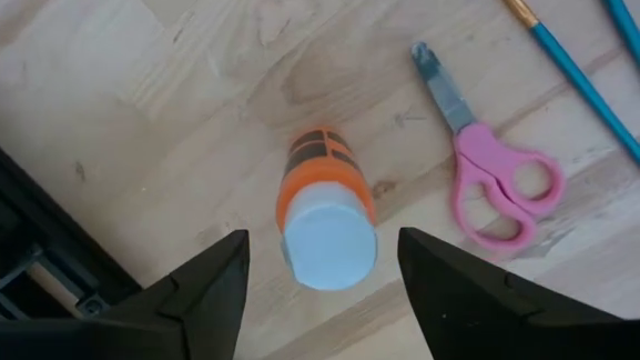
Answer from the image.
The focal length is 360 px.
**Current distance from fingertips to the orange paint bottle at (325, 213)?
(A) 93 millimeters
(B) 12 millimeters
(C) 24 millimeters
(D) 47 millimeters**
B

